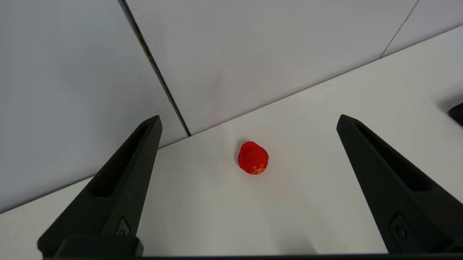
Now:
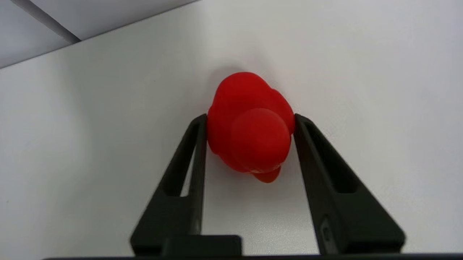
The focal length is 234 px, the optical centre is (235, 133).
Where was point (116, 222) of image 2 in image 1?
[208, 200]
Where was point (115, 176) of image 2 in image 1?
[207, 183]
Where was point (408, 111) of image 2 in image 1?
[318, 152]
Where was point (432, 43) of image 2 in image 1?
[324, 126]
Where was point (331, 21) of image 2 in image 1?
[284, 122]
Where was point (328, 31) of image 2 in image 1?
[283, 125]
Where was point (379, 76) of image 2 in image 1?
[305, 140]
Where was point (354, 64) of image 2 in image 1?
[295, 136]
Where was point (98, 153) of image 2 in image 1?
[200, 175]
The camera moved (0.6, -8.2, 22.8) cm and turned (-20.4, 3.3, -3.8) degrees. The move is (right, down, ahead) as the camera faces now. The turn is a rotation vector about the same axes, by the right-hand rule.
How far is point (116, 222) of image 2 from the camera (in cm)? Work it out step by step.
Match in image 1: (208, 200)
Lens distortion: small
With the camera's turn undone = (208, 200) rotated by (20.4, -3.3, 3.8) degrees = (194, 113)
Disparity in y = 113 - 222 = -109 px
Pixels from centre = 113 - 133 = -20 px
Depth = (focal length * move down - pixels from centre * move ahead) / disparity = (234 * (-8.2) - (-20) * 22.8) / (-109) = (-1918.8 - (-456)) / (-109) = -1462.8 / (-109) = 13.4 cm
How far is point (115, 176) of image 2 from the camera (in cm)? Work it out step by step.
Match in image 1: (207, 183)
Lens distortion: small
With the camera's turn undone = (207, 183) rotated by (20.4, -3.3, 3.8) degrees = (193, 96)
Disparity in y = 96 - 176 = -80 px
Pixels from centre = 96 - 133 = -37 px
Depth = (focal length * move down - pixels from centre * move ahead) / disparity = (234 * (-8.2) - (-37) * 22.8) / (-80) = (-1918.8 - (-843.6)) / (-80) = -1075.2 / (-80) = 13.4 cm
